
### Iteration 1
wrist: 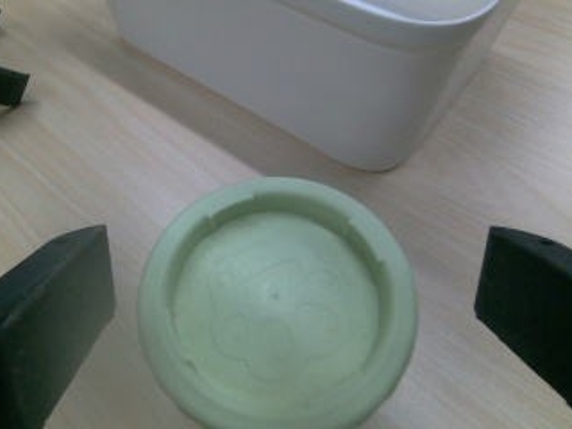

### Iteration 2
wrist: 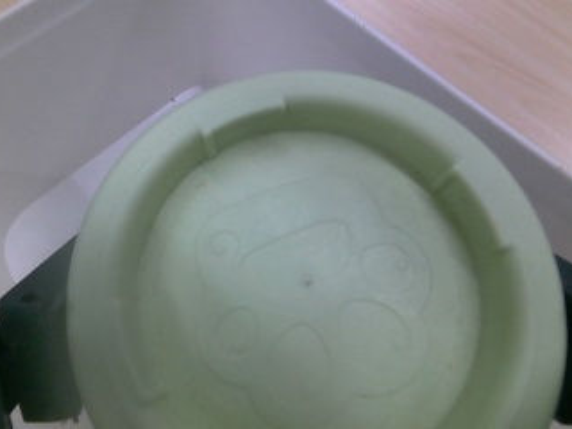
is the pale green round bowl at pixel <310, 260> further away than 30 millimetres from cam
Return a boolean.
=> true
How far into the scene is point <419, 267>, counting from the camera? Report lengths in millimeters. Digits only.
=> 70
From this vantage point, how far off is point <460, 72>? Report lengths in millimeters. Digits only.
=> 257
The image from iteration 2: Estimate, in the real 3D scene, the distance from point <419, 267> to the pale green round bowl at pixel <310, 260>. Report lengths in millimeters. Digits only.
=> 19
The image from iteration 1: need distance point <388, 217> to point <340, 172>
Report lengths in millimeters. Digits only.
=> 38
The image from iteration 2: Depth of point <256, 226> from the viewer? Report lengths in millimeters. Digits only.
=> 70
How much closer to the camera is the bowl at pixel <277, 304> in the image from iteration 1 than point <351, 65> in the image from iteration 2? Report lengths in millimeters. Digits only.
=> 36
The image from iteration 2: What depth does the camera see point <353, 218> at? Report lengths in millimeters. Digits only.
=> 71
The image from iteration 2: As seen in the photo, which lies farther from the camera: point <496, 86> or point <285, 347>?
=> point <496, 86>
